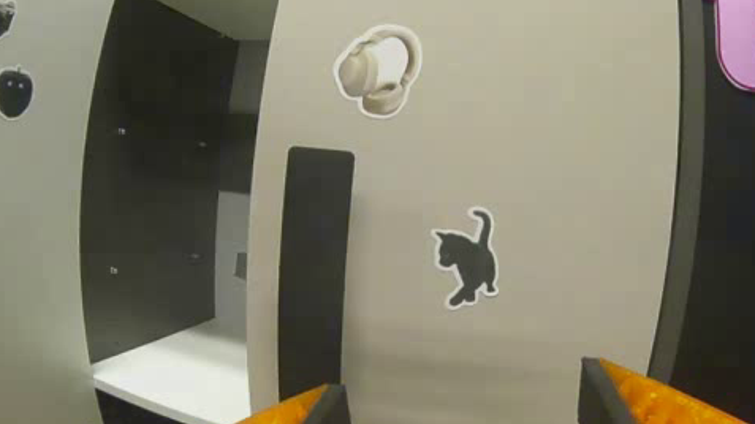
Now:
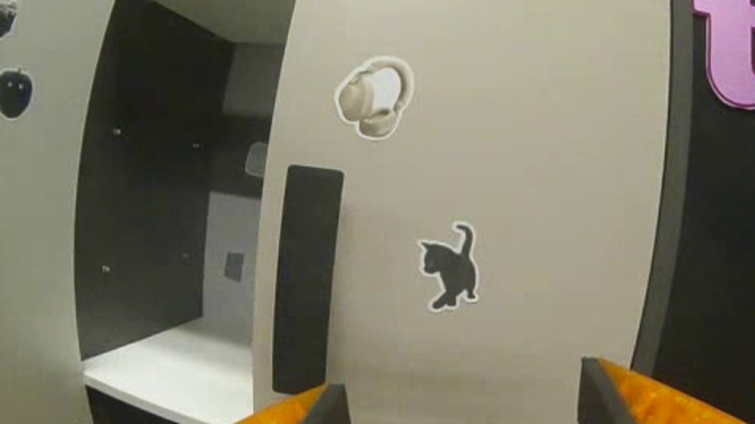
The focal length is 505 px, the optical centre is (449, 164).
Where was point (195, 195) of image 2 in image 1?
[203, 194]
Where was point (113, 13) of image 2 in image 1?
[113, 11]
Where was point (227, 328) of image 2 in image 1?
[236, 328]
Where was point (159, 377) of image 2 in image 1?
[172, 380]
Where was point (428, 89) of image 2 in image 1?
[434, 63]
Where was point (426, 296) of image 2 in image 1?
[443, 292]
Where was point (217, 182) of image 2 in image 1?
[226, 182]
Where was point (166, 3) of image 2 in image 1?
[167, 1]
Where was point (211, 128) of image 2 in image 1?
[218, 127]
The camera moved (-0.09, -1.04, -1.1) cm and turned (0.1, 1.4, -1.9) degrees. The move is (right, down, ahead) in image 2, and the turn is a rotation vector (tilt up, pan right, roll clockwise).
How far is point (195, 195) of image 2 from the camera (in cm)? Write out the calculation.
Match in image 1: (203, 194)
Lens distortion: too large to triangulate
Estimated depth ~ 55.9 cm
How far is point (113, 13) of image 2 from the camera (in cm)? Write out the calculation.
Match in image 1: (113, 11)
Lens distortion: too large to triangulate
Estimated depth ~ 37.3 cm
